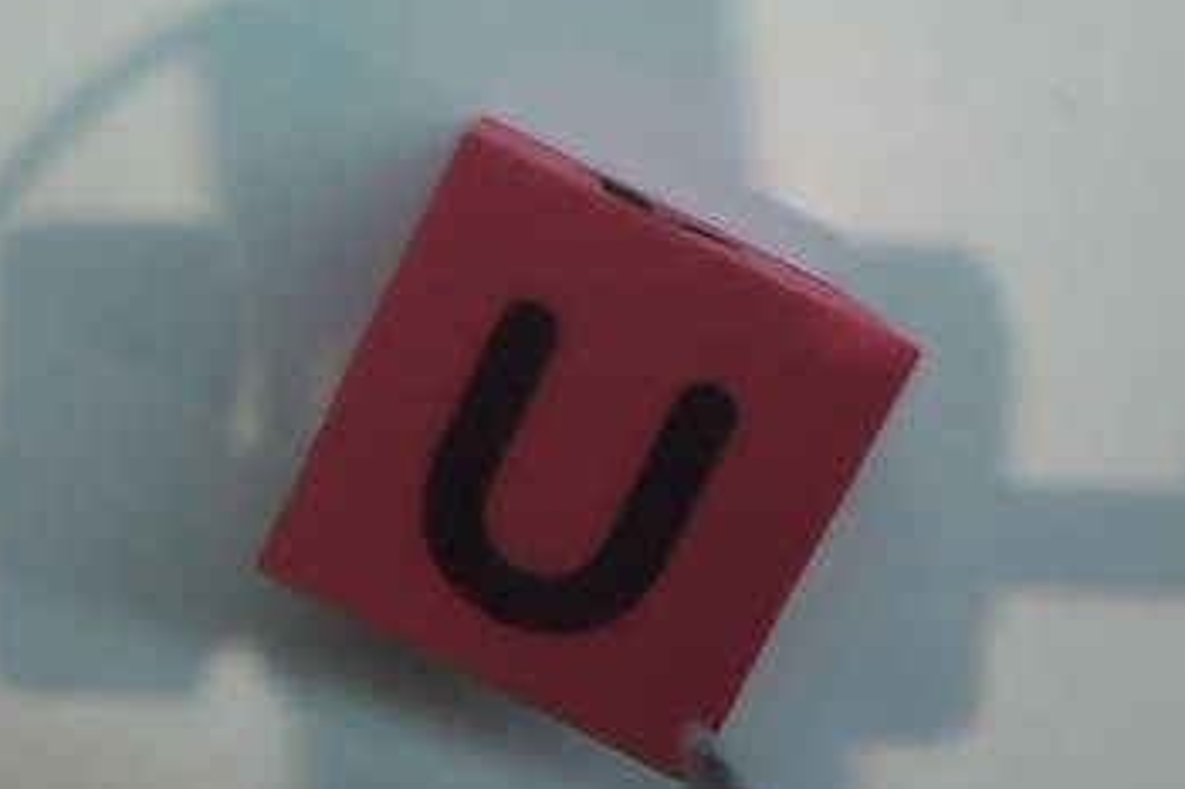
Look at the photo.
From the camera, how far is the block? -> I'd say 6.2 inches.
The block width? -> Around 2.0 inches, I'd say.
